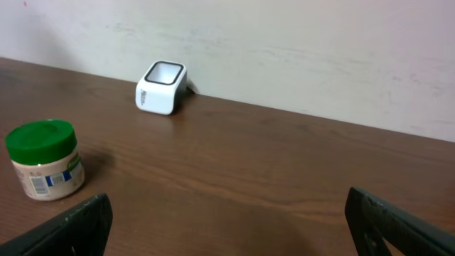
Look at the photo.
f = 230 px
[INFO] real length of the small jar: 9.7 cm
